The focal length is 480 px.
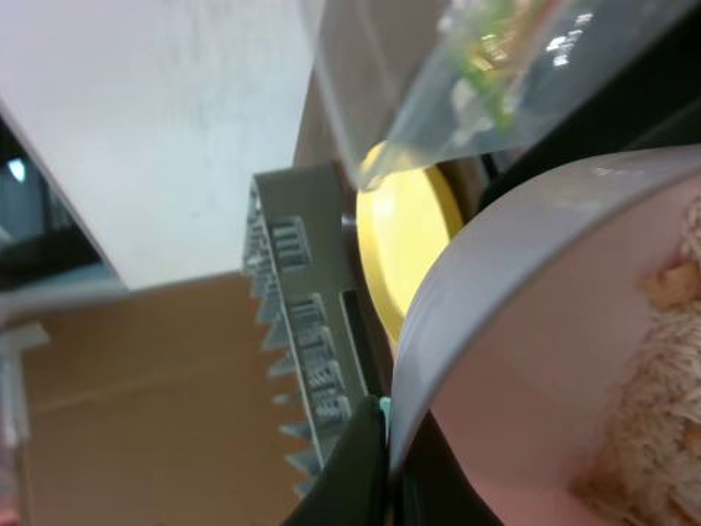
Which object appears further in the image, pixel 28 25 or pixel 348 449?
pixel 28 25

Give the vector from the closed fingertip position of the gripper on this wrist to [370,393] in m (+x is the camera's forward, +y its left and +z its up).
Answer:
(0.430, -0.016, -0.110)

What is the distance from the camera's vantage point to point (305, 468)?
886 millimetres

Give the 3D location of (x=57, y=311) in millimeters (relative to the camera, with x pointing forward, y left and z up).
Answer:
(1002, 594, -100)

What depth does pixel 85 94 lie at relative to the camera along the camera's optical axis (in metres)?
0.56

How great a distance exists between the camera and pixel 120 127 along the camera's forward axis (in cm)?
62.9

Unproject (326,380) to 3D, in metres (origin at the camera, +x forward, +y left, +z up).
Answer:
(0.523, 0.025, -0.129)

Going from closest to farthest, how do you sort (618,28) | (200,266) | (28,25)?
(618,28)
(28,25)
(200,266)

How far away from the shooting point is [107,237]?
89.8cm

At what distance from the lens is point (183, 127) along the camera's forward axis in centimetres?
66.3

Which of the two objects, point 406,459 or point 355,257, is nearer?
point 406,459

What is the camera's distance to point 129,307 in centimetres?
102.6

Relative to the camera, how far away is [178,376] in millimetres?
984

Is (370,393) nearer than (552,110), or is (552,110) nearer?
(552,110)

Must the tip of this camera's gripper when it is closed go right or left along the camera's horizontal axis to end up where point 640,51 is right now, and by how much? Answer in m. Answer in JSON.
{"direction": "right", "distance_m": 0.089}

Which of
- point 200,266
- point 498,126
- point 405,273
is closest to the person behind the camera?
point 498,126

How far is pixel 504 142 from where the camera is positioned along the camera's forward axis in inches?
8.44

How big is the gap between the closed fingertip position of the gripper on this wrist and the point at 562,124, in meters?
0.15

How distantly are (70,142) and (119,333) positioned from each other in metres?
0.49

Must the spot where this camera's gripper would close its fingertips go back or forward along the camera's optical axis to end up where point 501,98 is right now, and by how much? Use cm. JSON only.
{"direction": "forward", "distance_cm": 10.4}

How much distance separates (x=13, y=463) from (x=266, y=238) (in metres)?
0.74

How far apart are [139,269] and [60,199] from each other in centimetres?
33.7

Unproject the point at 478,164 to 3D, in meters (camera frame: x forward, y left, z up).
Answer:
(0.289, -0.080, 0.061)

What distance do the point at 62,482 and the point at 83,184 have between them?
56.1 centimetres

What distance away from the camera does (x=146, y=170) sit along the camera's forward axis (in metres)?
0.73

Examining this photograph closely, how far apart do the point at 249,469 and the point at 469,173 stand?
0.83 m

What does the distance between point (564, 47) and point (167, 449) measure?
979mm
